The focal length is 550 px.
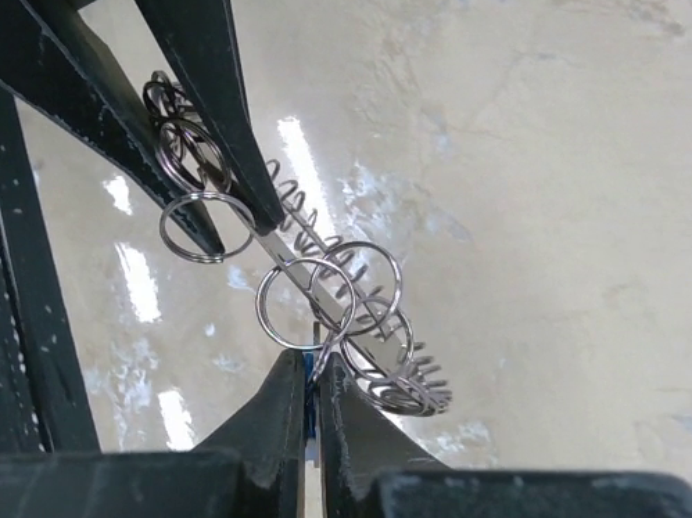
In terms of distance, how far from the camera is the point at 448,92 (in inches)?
19.75

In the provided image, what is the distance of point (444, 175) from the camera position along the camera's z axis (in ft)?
1.577

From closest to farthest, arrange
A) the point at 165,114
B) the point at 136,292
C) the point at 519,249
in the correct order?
the point at 165,114, the point at 136,292, the point at 519,249

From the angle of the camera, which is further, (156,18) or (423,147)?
(423,147)

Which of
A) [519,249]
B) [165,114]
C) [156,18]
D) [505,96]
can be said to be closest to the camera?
[156,18]

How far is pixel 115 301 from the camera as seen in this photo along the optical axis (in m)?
0.434

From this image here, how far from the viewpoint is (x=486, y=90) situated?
0.504 m

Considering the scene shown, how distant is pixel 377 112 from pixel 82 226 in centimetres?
27.2

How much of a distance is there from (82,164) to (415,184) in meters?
0.286

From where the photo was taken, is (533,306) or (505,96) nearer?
(533,306)

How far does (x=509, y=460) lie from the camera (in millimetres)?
422

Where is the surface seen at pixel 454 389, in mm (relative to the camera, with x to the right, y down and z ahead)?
(86, 105, 434)

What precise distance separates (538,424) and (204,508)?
1.461 feet

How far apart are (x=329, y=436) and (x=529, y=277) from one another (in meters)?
0.407

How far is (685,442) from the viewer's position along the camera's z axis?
43.5cm

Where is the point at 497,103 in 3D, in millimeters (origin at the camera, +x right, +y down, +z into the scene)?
(134, -138, 502)

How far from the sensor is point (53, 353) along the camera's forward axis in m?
0.420

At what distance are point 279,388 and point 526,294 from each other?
0.386 m

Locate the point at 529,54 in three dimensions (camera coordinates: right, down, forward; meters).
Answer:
(0.166, -0.186, 0.517)

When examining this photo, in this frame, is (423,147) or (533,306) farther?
(423,147)

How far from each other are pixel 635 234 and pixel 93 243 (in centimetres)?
45.9

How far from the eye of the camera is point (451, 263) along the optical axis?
0.461m

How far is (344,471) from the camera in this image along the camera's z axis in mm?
68
